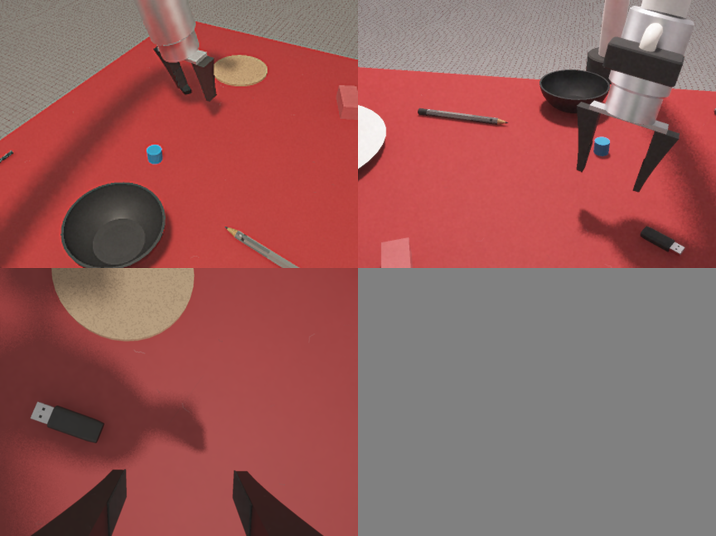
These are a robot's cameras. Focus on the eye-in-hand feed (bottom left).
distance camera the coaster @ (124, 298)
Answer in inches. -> 7.4 inches
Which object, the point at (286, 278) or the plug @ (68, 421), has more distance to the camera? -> the point at (286, 278)
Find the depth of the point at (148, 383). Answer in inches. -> 7.5 inches
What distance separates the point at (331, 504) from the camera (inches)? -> 8.0 inches
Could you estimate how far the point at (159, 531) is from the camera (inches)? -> 7.3 inches
